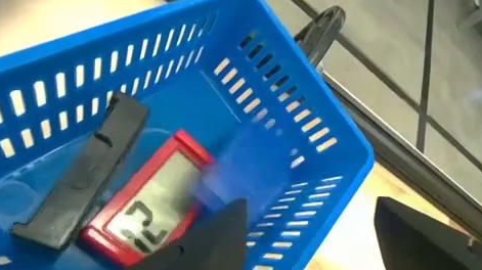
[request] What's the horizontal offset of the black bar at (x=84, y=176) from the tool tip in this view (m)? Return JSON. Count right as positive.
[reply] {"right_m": -0.081}
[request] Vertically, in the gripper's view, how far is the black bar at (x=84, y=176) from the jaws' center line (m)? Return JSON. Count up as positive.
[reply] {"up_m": 0.009}
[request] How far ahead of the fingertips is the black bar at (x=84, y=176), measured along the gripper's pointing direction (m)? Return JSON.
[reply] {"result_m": 0.010}
